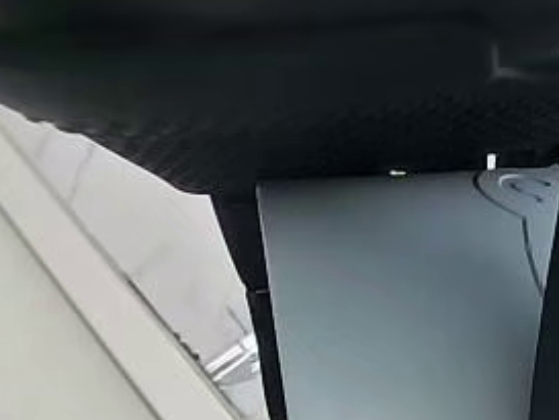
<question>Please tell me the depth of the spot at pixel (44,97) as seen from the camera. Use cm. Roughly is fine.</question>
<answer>7</answer>
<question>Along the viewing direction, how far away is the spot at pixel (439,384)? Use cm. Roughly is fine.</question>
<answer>7</answer>
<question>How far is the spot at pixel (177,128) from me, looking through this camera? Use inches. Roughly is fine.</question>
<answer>3</answer>
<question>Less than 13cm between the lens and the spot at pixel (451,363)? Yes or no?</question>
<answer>yes</answer>
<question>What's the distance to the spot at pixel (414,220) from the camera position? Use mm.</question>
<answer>82</answer>
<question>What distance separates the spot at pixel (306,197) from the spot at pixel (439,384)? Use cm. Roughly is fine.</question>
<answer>3</answer>
